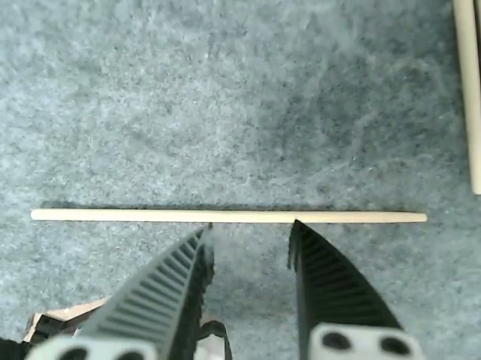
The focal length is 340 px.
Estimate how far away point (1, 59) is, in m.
0.136
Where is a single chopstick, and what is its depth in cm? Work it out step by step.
Pixel: (226, 217)
Edges: (31, 214), (427, 218)
Size in the image = sqrt((427 - 31)**2 + (218 - 214)**2) = 396 px
Real size ~ 20.0 cm
Distance from the camera = focal length * real size / size in the image = 340 * 20.0 / 396 = 17.2 cm
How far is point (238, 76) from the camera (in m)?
0.138
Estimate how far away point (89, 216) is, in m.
0.171
